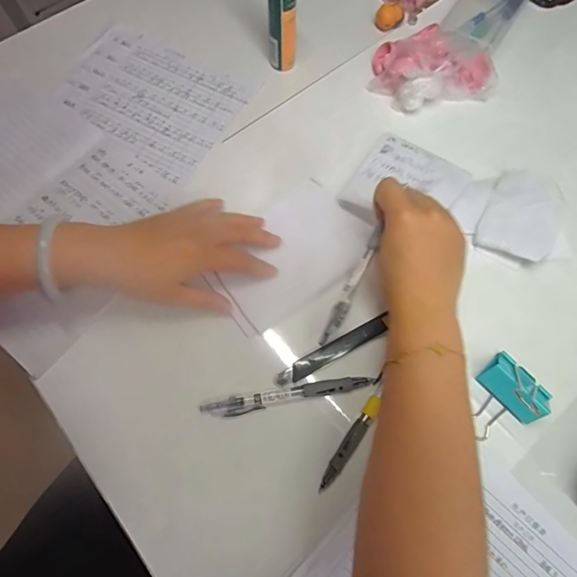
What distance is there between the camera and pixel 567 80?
0.471 metres

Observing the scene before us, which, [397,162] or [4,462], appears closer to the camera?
[397,162]

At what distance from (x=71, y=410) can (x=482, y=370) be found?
13.58 inches

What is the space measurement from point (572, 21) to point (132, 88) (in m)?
0.526

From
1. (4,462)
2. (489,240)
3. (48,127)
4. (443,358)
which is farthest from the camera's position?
(4,462)

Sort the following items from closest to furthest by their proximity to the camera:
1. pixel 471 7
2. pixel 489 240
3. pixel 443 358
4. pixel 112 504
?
pixel 443 358
pixel 112 504
pixel 489 240
pixel 471 7

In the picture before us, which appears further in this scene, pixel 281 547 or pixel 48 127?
pixel 48 127

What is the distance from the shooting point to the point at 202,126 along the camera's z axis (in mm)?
435

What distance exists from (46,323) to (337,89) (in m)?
0.379

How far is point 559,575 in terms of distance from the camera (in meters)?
0.289

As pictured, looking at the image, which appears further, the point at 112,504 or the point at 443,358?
the point at 112,504

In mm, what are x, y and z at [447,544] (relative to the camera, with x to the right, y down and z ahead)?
(80, 130, 207)

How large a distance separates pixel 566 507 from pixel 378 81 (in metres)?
0.425

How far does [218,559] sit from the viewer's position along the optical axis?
30.5 cm

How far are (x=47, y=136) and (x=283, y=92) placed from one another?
254 millimetres

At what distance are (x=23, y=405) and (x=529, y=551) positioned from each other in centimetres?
56.8

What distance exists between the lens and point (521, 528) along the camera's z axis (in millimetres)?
298

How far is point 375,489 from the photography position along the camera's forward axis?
244 millimetres

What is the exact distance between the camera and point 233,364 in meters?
0.351

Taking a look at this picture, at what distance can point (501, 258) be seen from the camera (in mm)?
381

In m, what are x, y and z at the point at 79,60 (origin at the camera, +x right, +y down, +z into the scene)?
(-0.238, -0.259, 0.465)

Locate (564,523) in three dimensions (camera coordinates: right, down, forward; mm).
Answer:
(200, 171, 297)

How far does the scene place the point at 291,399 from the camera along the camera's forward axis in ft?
1.087
